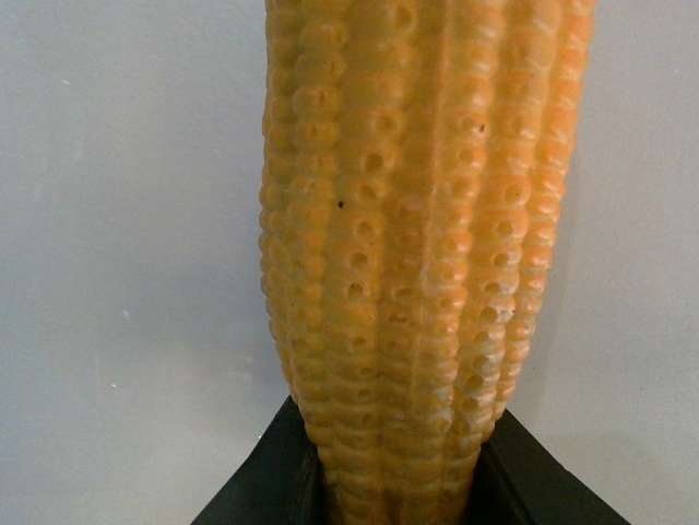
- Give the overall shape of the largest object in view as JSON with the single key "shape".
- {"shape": "elongated and tapered"}
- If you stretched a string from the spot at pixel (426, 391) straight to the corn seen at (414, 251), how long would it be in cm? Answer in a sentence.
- Measured in 3D, the distance from the spot at pixel (426, 391) to the corn seen at (414, 251) is 2.0 cm.
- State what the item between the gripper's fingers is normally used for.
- It looks like an ear of corn, which is normally used as food.
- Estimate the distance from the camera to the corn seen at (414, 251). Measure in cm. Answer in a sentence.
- The distance between the camera and the corn seen at (414, 251) comes out to 5.8 cm.
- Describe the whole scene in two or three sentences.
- A yellow-orange ear of corn, or a realistic model of one, stands out against a plain, pale grey surface. Its narrower end is between two dark gripper fingers at the bottom of the photo. The surface has a few small pale marks, and nothing else is in view.
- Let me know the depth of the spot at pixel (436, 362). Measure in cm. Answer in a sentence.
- The distance between the camera and the spot at pixel (436, 362) comes out to 6.0 cm.
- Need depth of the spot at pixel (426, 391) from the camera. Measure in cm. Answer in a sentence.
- The camera sees the spot at pixel (426, 391) at a depth of 6.1 cm.
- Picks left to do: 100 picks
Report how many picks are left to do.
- 100 picks
